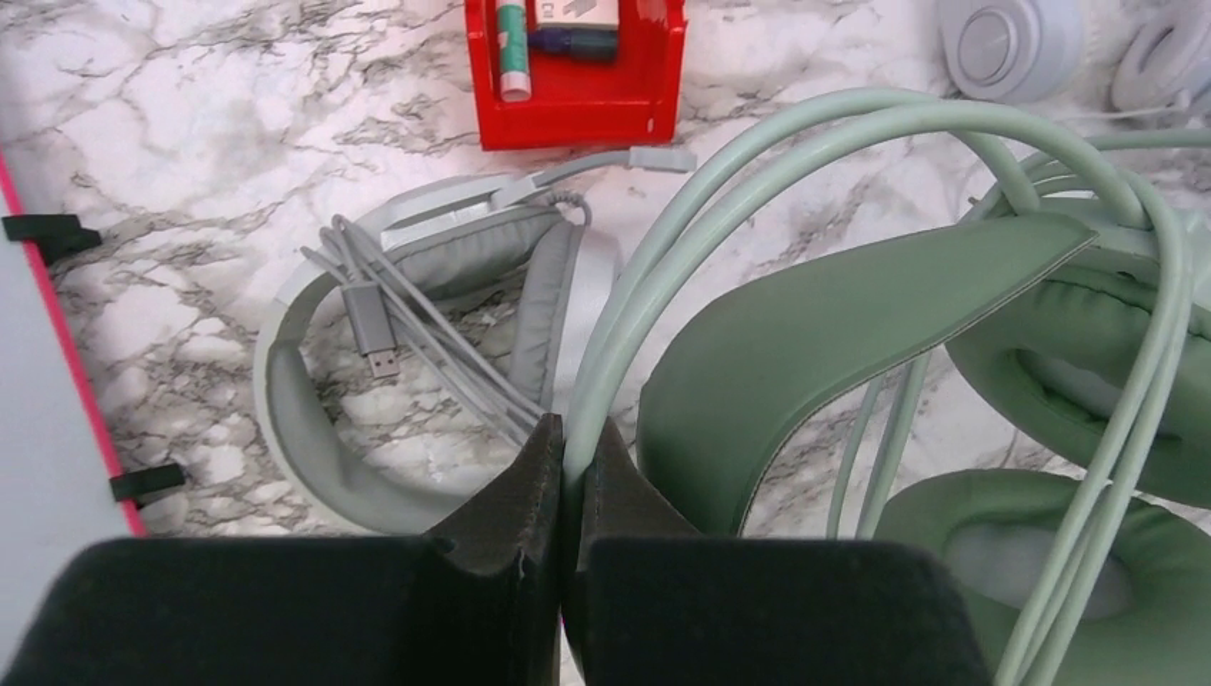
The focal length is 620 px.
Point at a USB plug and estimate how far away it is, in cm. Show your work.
Position in the image: (359, 293)
Opposite edges: (358, 283), (386, 376)
Size in pixels = sqrt((386 - 358)^2 + (376 - 283)^2) = 97 px
True size: about 4.7 cm
Distance = focal length * true size / size in pixels = 620 * 4.7 / 97 = 30.0 cm
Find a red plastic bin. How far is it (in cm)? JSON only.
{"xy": [594, 106], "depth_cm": 36.9}
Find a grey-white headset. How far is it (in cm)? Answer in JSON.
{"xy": [430, 253], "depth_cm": 29.5}
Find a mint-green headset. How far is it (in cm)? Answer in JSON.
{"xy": [1057, 289], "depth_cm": 16.6}
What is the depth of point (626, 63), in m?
0.41
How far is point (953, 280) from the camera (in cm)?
13.5
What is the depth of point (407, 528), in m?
0.32
